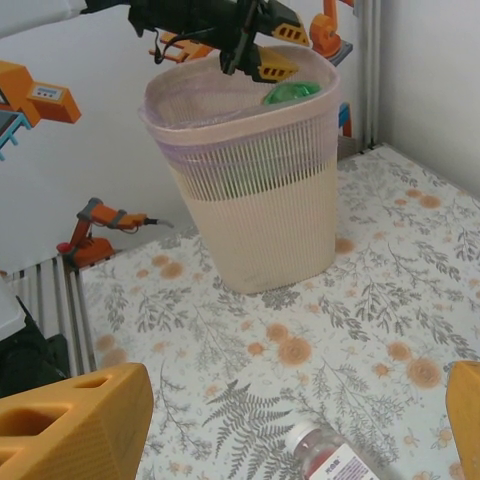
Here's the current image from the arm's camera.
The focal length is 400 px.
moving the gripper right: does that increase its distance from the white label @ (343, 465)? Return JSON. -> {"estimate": false}
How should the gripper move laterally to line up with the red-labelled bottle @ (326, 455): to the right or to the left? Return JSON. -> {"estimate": "right"}
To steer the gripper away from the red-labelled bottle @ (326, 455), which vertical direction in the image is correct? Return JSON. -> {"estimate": "up"}
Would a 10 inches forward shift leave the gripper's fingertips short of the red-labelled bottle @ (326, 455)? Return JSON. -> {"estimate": false}
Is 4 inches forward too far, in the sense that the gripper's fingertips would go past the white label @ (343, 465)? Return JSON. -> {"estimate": false}
